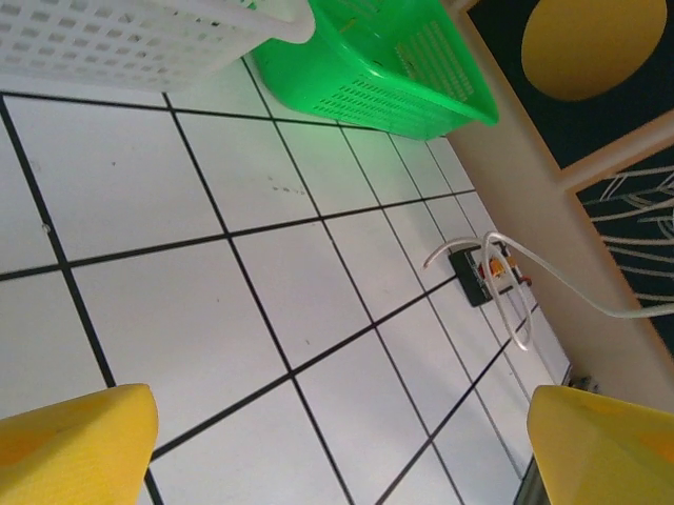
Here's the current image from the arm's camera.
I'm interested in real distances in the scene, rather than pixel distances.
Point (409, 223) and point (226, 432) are 30.6 centimeters apart.
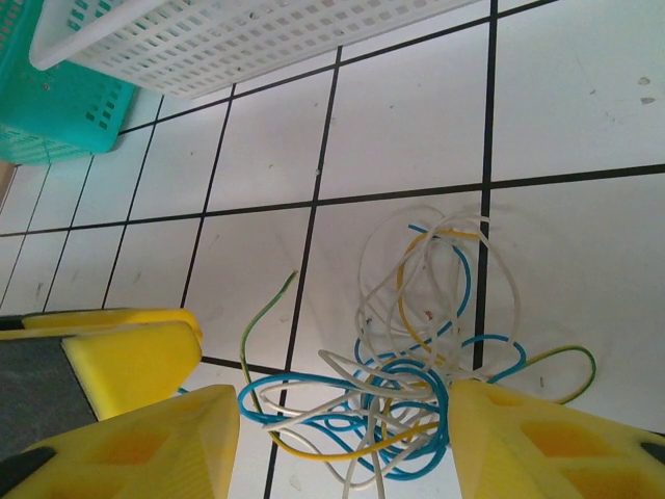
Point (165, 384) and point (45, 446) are 5.9 centimeters apart.
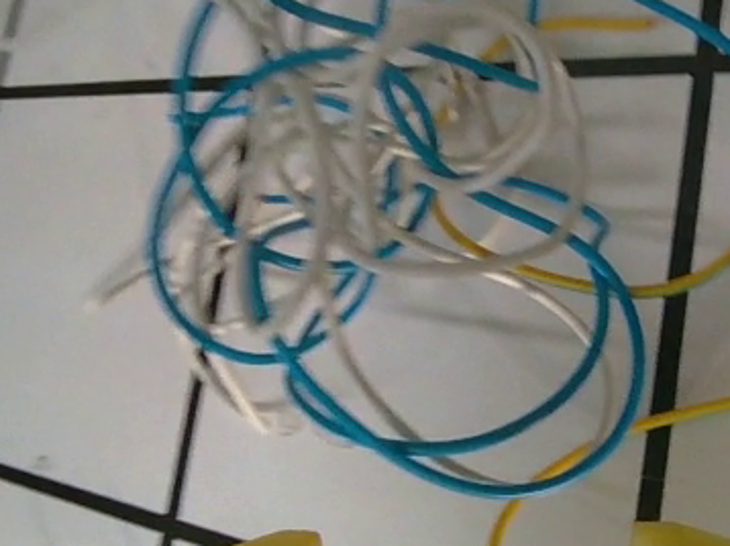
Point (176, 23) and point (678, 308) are 14.4 centimeters apart.
